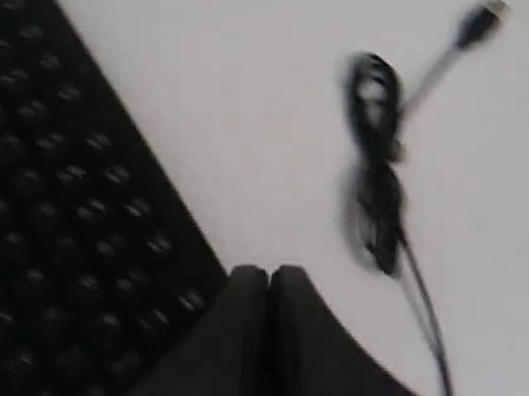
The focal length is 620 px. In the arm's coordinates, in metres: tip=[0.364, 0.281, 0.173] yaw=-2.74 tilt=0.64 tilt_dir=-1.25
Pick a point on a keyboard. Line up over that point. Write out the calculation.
Keyboard: at (34, 263)
Where the gripper would land: (232, 344)
Gap right in the image ≈ -0.091 m
Gap up in the image ≈ 0.034 m
Image right, in the arm's axes = (cos(yaw), sin(yaw)) = (cos(-2.74), sin(-2.74)) = (-0.920, -0.391)
Image up, in the arm's axes = (-sin(yaw), cos(yaw)) = (0.391, -0.920)
Move = gap right · image right + gap up · image up = -0.091 · (-0.920, -0.391) + 0.034 · (0.391, -0.920) = (0.097, 0.004) m
New position = tip + move = (0.364, 0.281) + (0.097, 0.004) = (0.461, 0.285) m
Length of the move = √(0.097² + 0.004²) = 0.097 m
Already lined up (within 0.02 m)? 0.097 ≥ 0.02, so no
